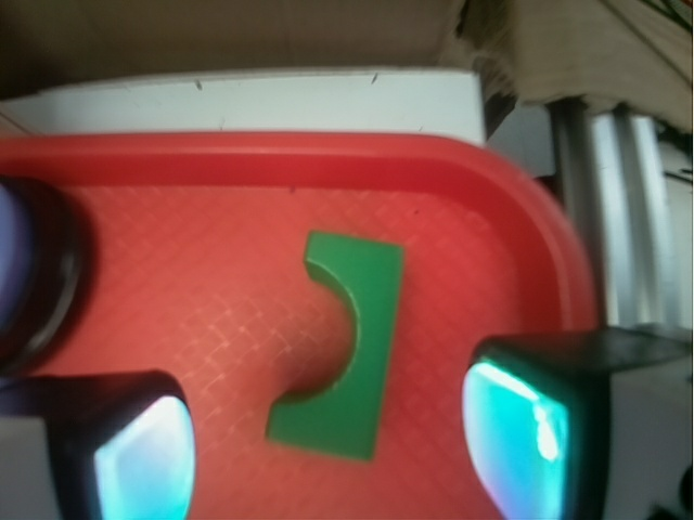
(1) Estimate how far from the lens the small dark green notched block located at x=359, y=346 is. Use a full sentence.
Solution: The small dark green notched block located at x=359, y=346 appears at a camera distance of 10.1 cm.
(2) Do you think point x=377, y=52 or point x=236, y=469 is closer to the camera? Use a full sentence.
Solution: From the camera's viewpoint, the closer of point x=377, y=52 and point x=236, y=469 is point x=236, y=469.
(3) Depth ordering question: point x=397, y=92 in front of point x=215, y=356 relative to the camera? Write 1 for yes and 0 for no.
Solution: 0
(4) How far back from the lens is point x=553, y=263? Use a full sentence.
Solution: Looking through the camera, point x=553, y=263 is about 11.5 cm away.
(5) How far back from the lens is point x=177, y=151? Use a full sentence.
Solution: The camera sees point x=177, y=151 at a depth of 13.4 cm.
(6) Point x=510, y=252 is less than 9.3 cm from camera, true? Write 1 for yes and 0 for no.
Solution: 0
